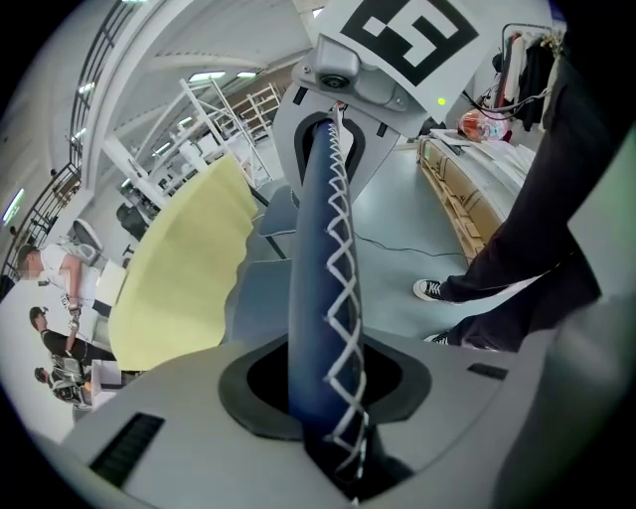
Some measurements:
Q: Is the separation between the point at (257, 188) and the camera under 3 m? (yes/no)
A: yes
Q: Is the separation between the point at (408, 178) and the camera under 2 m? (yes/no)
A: yes
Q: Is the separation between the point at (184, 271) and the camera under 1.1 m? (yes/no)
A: yes
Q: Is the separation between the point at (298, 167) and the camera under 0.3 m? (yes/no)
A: yes
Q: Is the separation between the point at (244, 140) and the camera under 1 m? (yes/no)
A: no
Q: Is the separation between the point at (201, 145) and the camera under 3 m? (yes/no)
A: yes
